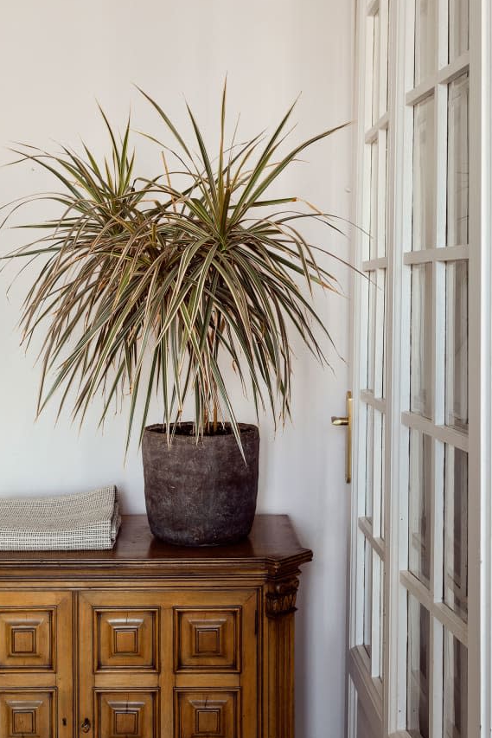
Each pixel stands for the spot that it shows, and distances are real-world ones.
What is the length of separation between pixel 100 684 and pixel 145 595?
0.23m

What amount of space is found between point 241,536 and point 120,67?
1383 mm

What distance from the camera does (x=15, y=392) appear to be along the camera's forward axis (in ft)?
8.19

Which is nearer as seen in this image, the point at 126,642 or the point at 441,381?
the point at 441,381

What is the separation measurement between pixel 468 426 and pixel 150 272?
78cm

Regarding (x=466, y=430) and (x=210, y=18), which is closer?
(x=466, y=430)

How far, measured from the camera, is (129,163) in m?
2.29

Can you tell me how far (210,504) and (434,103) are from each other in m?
1.04

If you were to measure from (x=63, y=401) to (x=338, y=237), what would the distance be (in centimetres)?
92

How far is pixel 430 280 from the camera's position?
1.65 meters

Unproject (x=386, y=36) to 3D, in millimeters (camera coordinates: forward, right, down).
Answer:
(2032, 339, -797)

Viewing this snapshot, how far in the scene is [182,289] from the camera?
183cm

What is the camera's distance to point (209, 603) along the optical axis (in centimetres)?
206

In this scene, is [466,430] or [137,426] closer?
[466,430]

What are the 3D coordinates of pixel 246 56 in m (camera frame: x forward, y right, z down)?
(2.48, 0.00, -0.92)

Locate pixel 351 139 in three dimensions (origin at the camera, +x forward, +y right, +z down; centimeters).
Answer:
(248, 31, -67)

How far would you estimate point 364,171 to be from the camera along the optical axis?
2358 millimetres

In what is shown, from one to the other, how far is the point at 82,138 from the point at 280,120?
0.58 metres

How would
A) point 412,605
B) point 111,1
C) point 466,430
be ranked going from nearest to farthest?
point 466,430
point 412,605
point 111,1

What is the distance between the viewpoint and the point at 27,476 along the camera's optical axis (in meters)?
2.51

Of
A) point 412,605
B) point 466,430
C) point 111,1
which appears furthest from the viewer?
point 111,1

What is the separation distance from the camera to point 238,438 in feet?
6.32

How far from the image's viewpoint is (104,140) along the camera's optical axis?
247 centimetres
